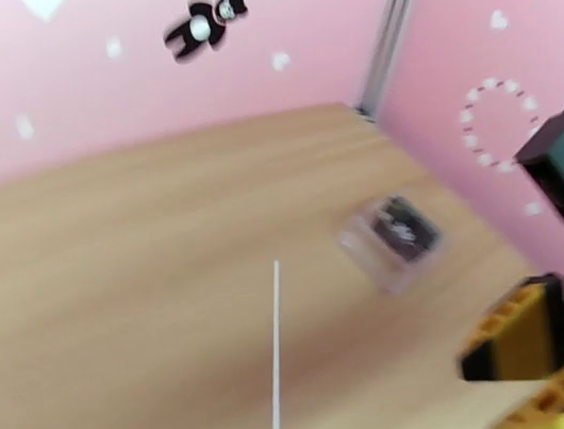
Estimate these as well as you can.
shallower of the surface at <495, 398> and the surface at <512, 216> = The surface at <495, 398>.
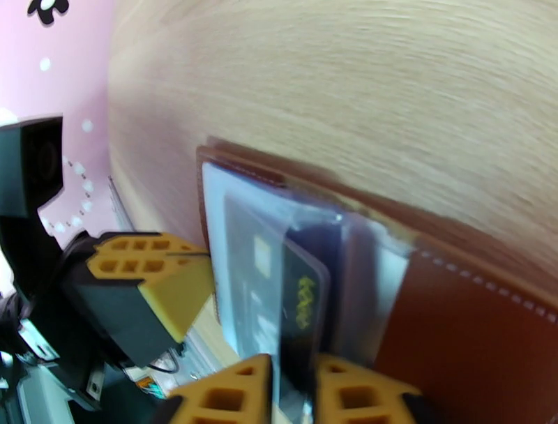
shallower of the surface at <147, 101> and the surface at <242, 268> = The surface at <242, 268>.
